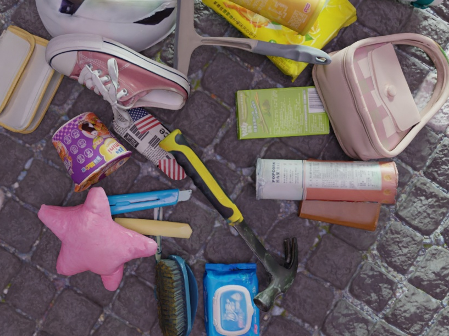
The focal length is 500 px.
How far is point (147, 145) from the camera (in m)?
0.83
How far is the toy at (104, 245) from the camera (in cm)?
84.3
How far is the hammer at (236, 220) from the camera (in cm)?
83.3
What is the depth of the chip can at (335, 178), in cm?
82.4
